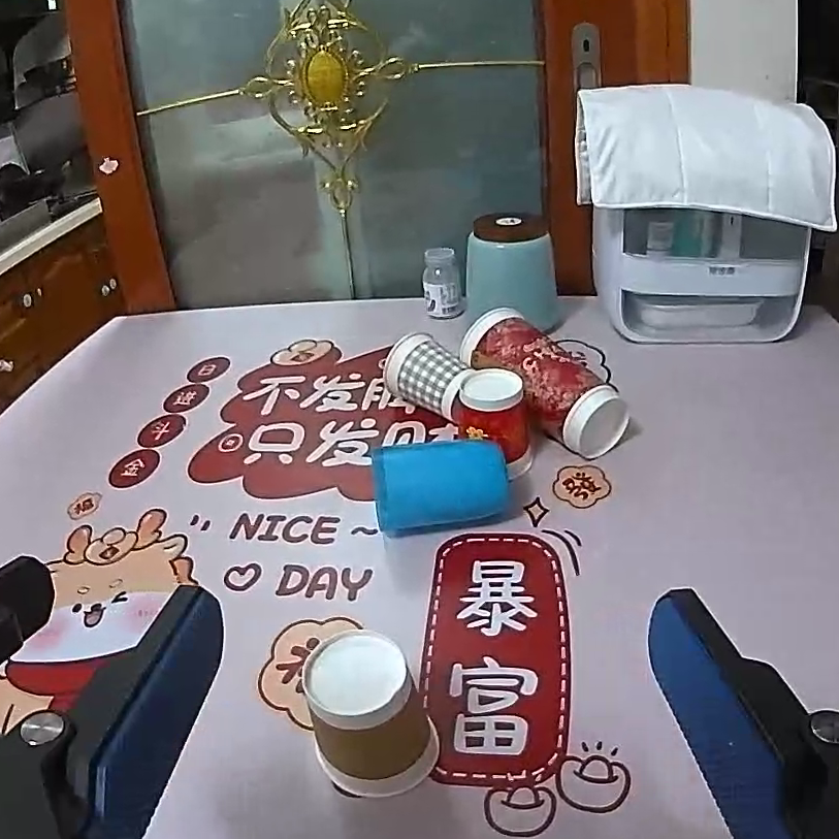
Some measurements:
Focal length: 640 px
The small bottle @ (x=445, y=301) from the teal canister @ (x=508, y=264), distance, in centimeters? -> About 13.4 centimeters.
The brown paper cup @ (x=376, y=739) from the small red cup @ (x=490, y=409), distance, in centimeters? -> About 29.8 centimeters.
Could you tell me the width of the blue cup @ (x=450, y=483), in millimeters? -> About 66 millimeters.
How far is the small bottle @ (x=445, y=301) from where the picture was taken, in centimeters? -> About 82.9 centimeters.
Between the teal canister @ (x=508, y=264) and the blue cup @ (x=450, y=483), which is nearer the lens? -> The blue cup.
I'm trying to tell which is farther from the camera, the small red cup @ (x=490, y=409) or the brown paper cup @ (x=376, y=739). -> The small red cup.
